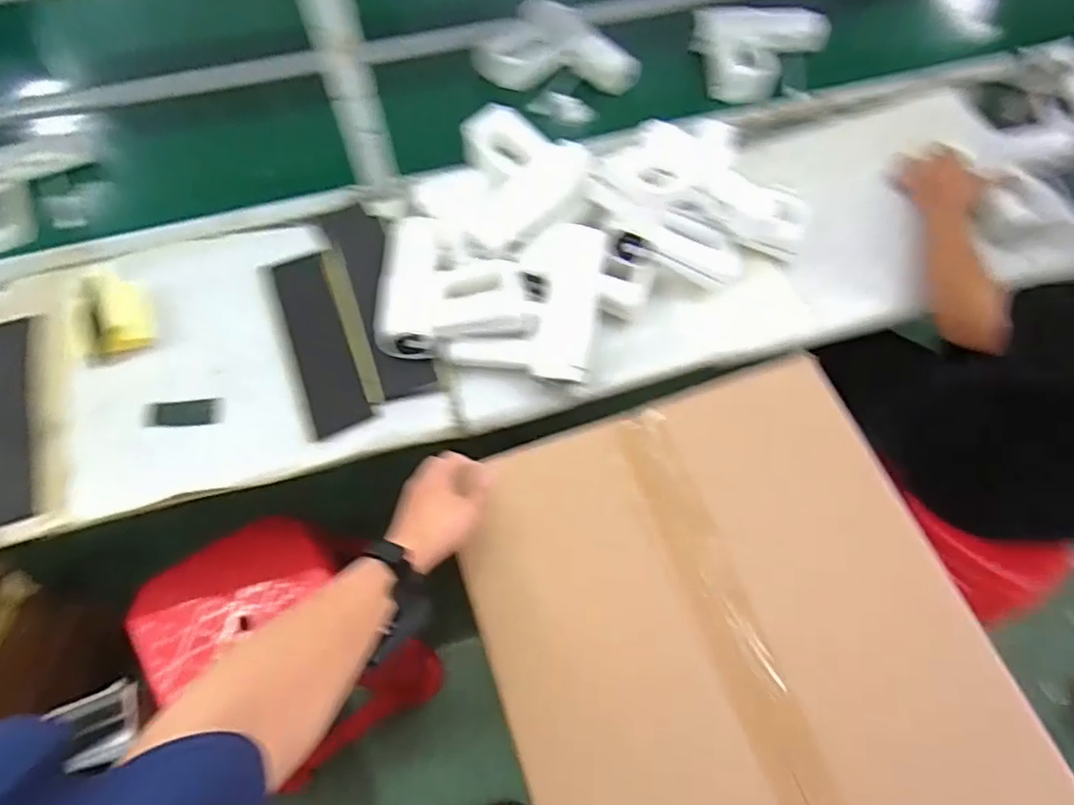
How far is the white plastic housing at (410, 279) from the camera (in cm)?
88.8
